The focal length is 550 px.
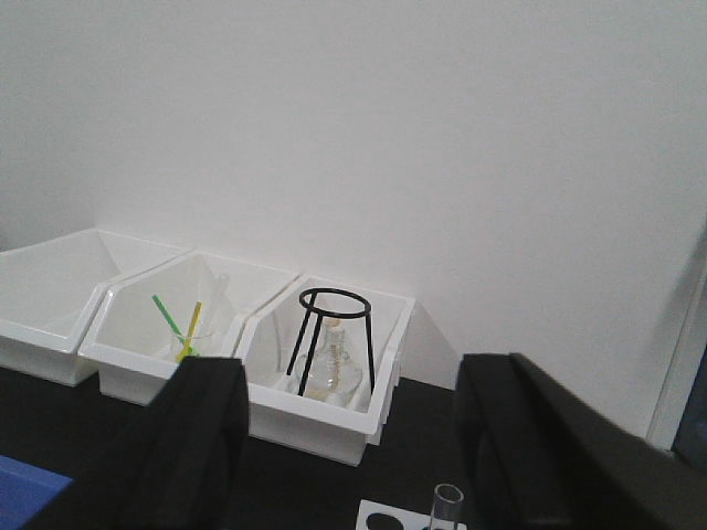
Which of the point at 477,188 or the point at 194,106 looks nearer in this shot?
the point at 477,188

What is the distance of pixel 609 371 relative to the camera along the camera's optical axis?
0.68m

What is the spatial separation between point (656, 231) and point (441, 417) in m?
0.33

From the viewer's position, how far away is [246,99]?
699 mm

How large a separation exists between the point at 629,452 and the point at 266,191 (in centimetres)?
66.9

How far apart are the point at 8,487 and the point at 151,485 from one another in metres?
0.44

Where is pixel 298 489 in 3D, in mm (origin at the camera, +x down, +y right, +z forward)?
(219, -53, 493)

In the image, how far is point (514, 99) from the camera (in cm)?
63.5

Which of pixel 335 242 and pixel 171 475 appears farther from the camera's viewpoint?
pixel 335 242

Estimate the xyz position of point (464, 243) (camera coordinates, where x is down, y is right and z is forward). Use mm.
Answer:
(-4, 134, 682)

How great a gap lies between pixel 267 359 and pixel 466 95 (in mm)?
381

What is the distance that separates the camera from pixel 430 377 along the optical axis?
72.8cm

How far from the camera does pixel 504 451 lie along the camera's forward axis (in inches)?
3.35

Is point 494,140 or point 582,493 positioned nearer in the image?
point 582,493

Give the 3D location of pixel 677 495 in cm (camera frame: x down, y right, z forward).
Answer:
(3.1, 3.9, 6.8)

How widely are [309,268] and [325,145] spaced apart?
0.543ft

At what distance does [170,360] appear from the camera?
63.8 cm

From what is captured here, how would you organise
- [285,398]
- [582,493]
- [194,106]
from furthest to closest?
[194,106] > [285,398] > [582,493]

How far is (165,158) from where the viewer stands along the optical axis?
739mm

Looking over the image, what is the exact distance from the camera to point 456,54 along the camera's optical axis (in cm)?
63.7

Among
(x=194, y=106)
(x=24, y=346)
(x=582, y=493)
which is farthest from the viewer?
(x=194, y=106)

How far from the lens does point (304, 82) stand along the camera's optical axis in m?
0.68

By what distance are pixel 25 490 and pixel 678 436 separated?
0.68 m
